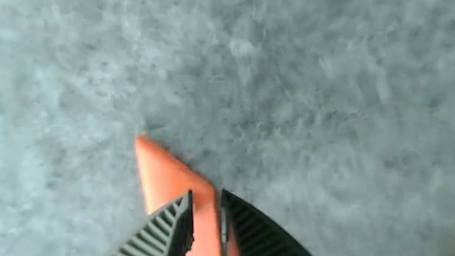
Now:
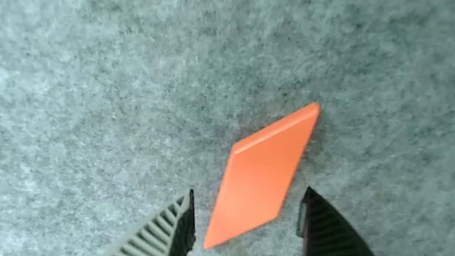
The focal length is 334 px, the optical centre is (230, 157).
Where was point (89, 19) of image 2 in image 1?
out of view
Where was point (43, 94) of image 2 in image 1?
out of view
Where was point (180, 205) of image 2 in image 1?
on the gripper
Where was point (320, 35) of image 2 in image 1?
[104, 97]
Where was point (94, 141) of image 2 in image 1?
out of view
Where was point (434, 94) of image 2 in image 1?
[237, 137]
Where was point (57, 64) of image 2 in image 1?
out of view
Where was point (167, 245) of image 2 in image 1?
on the gripper
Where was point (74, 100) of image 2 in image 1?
out of view
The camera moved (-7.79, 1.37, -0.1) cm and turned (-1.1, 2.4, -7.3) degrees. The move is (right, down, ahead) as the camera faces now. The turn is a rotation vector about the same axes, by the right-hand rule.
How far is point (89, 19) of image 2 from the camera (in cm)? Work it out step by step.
Match in image 1: out of view, so can't triangulate
Depth ~ 11.5 cm
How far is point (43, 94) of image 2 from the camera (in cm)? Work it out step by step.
Match in image 1: out of view, so can't triangulate
Depth ~ 12.3 cm
